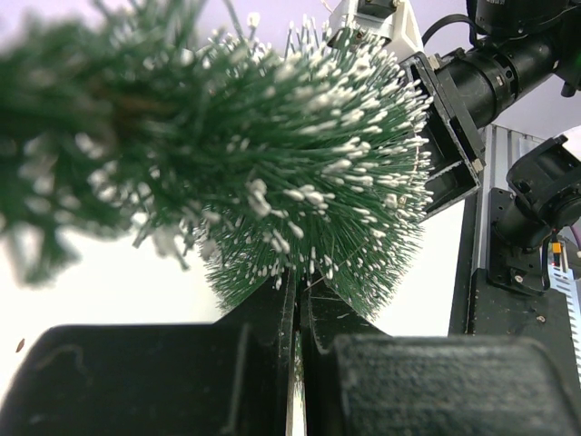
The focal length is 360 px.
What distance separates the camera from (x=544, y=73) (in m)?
0.267

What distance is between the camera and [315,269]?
115mm

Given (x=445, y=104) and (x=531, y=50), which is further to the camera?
(x=531, y=50)

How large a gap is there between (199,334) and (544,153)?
0.503 metres

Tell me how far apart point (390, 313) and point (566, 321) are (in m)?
0.219

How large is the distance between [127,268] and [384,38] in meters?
0.373

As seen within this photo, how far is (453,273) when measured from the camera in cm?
47.1

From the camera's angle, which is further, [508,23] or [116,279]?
[116,279]

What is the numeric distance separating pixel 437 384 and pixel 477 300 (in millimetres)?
475

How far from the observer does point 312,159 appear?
0.091 m

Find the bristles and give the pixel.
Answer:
[308, 181]

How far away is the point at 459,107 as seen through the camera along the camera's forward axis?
23.5 cm

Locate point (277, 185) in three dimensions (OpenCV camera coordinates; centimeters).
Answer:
(-0.4, -0.8, 8.8)

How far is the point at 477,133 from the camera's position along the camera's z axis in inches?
9.57

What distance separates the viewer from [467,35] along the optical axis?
631 mm

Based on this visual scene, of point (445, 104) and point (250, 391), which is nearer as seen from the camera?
point (250, 391)

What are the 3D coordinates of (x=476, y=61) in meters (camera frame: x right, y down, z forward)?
(0.133, -0.116, 0.258)

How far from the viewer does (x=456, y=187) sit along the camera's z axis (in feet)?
0.820
